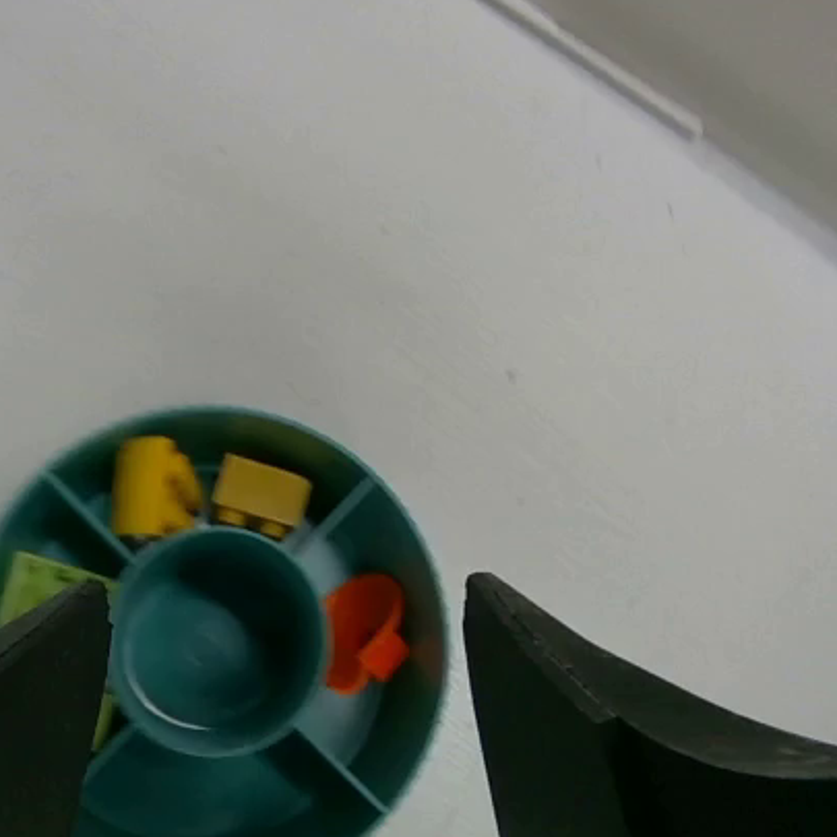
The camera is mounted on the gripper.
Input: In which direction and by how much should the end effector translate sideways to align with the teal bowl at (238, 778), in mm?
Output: 22 mm to the left.
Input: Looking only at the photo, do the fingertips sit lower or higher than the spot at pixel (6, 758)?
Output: Higher.
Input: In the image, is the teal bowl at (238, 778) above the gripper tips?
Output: No.
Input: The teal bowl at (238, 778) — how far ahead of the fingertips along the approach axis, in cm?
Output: 2.7 cm.
